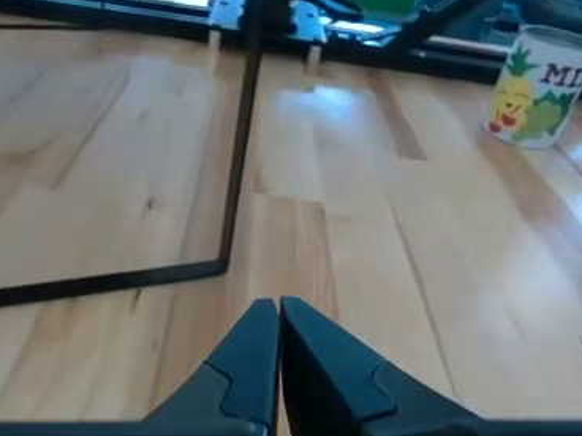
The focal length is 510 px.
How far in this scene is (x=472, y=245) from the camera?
31.4cm

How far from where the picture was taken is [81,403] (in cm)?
17.5

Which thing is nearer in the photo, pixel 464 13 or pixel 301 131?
pixel 301 131

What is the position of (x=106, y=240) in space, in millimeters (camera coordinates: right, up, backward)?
(-93, -12, -250)

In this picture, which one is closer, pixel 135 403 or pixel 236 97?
pixel 135 403

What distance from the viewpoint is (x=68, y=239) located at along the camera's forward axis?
0.245 meters

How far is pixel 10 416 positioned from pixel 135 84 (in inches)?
12.52

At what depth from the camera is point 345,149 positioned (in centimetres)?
39.1

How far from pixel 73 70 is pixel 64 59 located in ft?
0.090

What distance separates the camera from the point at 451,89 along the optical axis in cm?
55.4

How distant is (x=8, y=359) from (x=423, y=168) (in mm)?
302

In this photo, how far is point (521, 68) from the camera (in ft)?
1.424

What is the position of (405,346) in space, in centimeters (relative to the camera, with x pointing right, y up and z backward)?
(5.0, -5.8, -23.4)

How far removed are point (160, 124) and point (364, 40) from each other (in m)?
0.291

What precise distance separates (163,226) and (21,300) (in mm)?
84

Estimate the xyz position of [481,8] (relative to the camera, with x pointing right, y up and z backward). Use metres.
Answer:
(0.190, 0.211, -0.547)

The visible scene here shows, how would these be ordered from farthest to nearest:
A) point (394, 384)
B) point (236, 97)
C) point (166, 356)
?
point (236, 97) > point (166, 356) > point (394, 384)

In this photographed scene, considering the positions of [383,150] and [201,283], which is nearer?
[201,283]

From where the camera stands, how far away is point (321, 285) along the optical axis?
25.6cm

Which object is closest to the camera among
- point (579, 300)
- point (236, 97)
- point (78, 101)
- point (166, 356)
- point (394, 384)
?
point (394, 384)

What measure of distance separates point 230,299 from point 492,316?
0.427 ft

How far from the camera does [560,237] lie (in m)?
0.342

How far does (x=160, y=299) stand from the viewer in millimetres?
226
